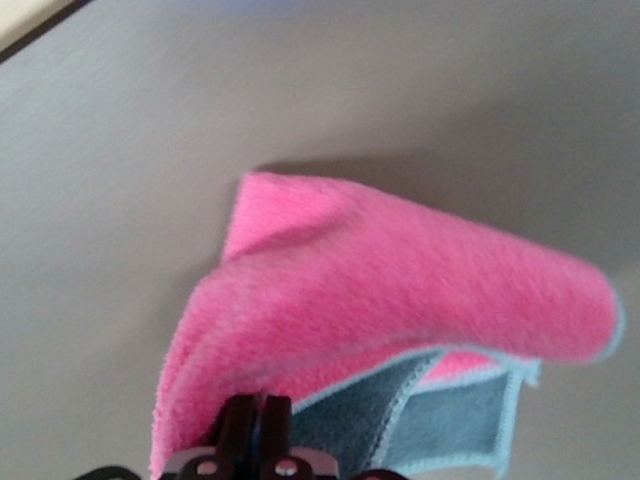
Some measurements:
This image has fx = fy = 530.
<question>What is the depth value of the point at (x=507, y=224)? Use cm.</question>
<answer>19.6 centimetres.</answer>
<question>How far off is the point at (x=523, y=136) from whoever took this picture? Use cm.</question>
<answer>18.3 centimetres.</answer>
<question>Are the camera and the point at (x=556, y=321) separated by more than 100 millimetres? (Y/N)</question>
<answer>Y.</answer>
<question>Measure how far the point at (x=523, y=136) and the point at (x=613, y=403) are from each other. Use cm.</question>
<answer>13.1 centimetres.</answer>
